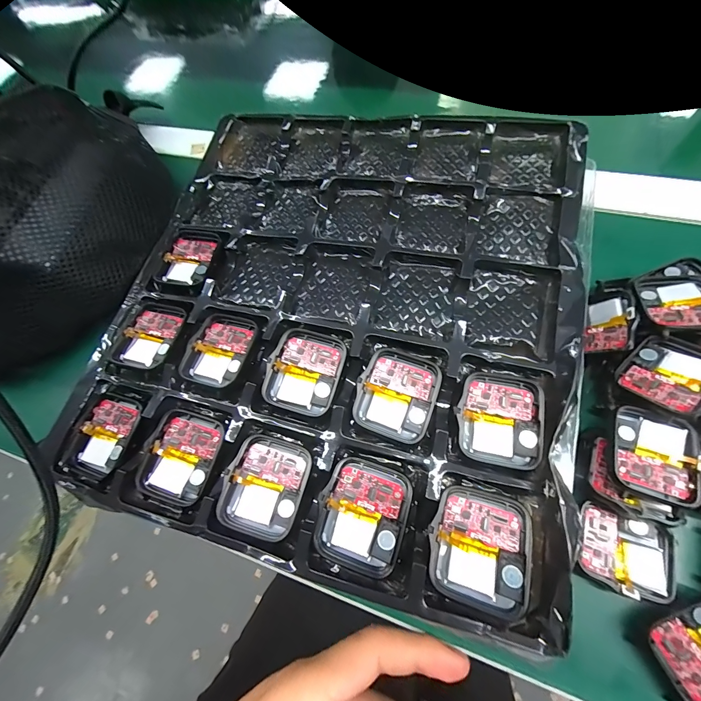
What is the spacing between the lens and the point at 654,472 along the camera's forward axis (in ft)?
0.51

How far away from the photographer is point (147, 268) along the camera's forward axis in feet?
0.70

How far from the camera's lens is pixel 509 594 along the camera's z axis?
124mm

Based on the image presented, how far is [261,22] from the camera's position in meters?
0.67

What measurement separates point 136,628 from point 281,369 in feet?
3.20

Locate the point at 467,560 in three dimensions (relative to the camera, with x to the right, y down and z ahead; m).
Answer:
(0.048, 0.087, 0.135)

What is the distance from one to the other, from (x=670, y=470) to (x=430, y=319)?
0.13 meters

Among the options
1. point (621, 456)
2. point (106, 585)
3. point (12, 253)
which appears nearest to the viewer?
point (621, 456)

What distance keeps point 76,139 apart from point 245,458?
1.018ft

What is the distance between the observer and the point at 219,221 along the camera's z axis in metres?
0.23

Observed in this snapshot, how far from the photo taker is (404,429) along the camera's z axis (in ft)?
0.52

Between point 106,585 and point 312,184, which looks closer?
point 312,184

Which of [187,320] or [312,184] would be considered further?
[312,184]

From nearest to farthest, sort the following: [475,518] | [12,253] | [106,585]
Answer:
[475,518] → [12,253] → [106,585]

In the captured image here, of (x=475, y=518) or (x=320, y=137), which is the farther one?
(x=320, y=137)

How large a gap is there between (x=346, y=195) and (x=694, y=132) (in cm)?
72.1

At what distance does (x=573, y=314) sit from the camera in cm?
16.1

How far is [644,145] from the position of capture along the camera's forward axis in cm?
59.5

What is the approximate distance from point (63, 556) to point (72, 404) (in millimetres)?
955

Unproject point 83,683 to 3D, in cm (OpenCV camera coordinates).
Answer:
(-58.2, 72.6, 70.9)

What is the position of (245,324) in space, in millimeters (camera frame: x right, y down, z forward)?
(-60, -15, 188)

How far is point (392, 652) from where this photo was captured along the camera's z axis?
0.501 ft

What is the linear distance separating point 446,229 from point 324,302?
0.09 m
